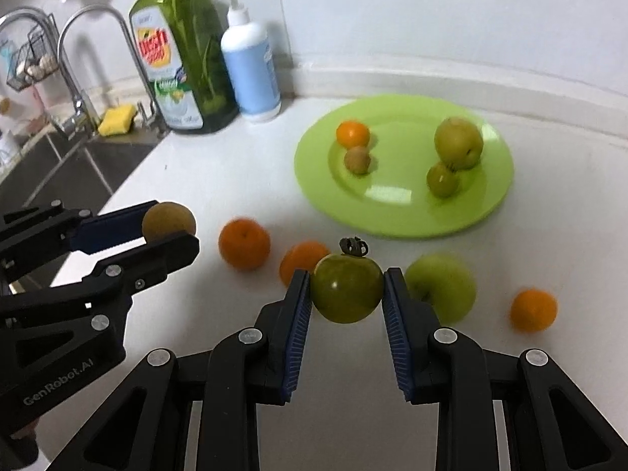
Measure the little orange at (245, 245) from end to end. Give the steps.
Actual span: about 4.2 cm
Edges: (223, 227), (265, 261)
Apparent span = sqrt((265 - 223)^2 + (261 - 227)^2) = 54 px
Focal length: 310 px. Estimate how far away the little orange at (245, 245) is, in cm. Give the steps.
Distance from the camera = focal length * actual span / apparent span = 310 * 4.2 / 54 = 24.1 cm
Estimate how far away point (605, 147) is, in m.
0.315
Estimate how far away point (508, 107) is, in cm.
37.0
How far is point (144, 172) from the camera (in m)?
0.361
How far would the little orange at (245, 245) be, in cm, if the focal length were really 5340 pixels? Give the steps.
Distance from the camera = focal length * actual span / apparent span = 5340 * 4.2 / 54 = 415.3 cm
